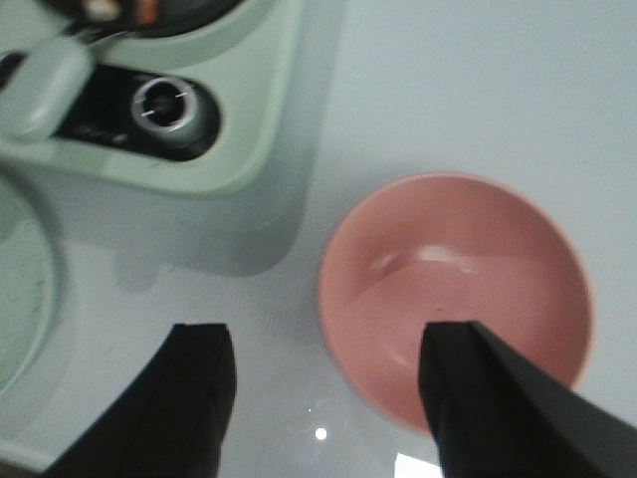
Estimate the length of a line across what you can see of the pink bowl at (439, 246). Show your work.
Actual size ≈ 12.8 cm
Edge pixels: (324, 332), (575, 255)
Apparent size = sqrt((575 - 324)^2 + (332 - 255)^2) = 263 px
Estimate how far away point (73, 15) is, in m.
0.282
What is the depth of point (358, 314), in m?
0.288
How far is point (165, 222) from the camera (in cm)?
32.8
